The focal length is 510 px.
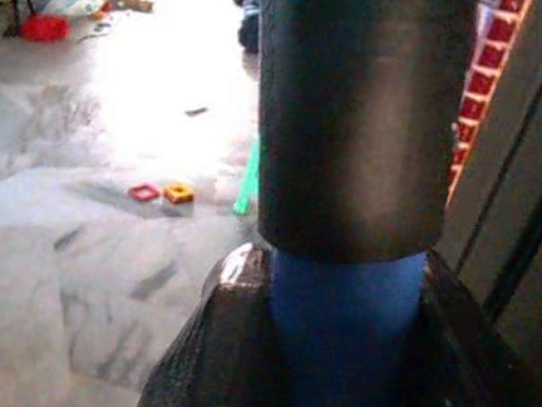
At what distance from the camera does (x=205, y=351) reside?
0.061 m

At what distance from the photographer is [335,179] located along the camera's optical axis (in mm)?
59

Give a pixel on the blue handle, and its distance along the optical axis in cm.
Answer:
(340,329), 6.4 cm

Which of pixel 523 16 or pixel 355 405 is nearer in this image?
pixel 355 405

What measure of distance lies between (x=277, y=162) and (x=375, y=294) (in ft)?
0.066

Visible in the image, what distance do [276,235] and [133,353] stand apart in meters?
1.040

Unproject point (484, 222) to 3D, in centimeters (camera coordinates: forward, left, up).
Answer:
(45.5, -19.1, -1.8)

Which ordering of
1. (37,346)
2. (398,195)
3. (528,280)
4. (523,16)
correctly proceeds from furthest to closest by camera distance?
(37,346), (528,280), (523,16), (398,195)

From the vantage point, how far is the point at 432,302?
0.233 ft

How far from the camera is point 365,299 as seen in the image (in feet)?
0.205

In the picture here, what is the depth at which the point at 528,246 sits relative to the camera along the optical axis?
45.9 centimetres

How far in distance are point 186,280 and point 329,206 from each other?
46.93 inches

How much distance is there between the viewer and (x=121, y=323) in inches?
42.71

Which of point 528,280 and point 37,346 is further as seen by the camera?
point 37,346

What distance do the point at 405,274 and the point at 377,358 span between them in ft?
0.040

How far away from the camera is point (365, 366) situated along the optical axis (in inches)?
2.61

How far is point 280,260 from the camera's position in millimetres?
67

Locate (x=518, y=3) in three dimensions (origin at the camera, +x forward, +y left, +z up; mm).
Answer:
(357, -169, 136)
